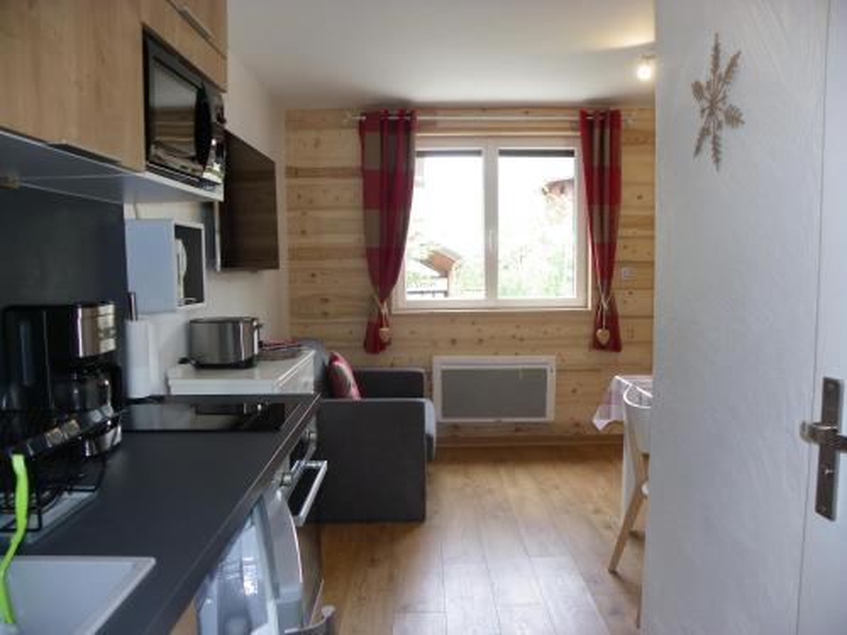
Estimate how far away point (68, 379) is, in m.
1.326
